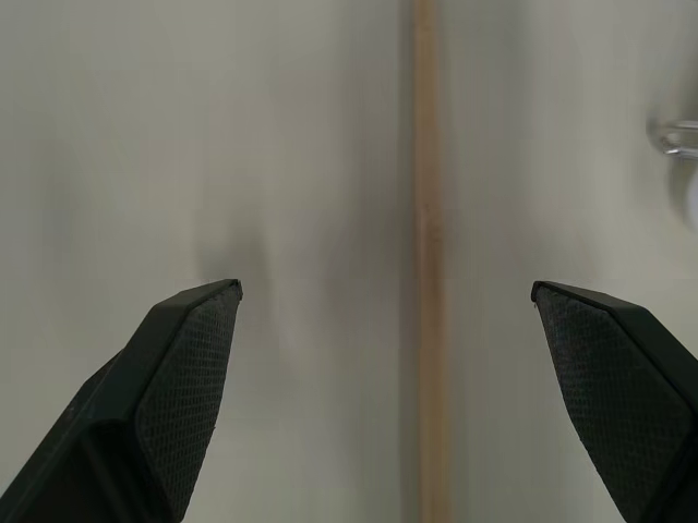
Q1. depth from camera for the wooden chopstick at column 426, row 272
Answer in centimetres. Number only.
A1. 12.8

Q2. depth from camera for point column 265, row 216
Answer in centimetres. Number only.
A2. 12.6

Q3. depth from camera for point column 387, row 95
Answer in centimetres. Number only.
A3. 13.0

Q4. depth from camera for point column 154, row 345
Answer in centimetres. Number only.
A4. 6.5

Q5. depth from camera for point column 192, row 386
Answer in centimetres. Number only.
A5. 7.3

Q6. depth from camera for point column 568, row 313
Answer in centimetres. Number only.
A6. 8.7

